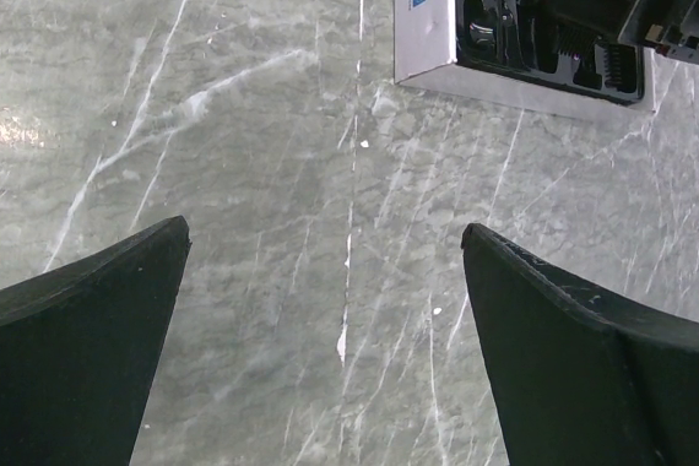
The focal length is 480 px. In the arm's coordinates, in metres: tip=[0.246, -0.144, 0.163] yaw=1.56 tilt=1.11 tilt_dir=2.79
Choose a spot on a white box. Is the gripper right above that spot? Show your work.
White box: at (424, 5)
Where the gripper would land: (185, 230)
Offset right in the image ≈ 0.144 m
Offset up in the image ≈ 0.158 m
Image right, in the arm's axes = (cos(yaw), sin(yaw)) = (cos(1.56), sin(1.56)) = (0.011, 1.000)
Image up, in the arm's axes = (-sin(yaw), cos(yaw)) = (-1.000, 0.011)
Move = offset right × image right + offset up × image up = 0.144 × (0.011, 1.000) + 0.158 × (-1.000, 0.011) = (-0.156, 0.146) m
New position = tip + move = (0.246, -0.144) + (-0.156, 0.146) = (0.090, 0.002) m
Distance to move = √((-0.156)² + 0.146²) = 0.214 m
Lined up (within 0.02 m)? 0.214 ≥ 0.02, so no
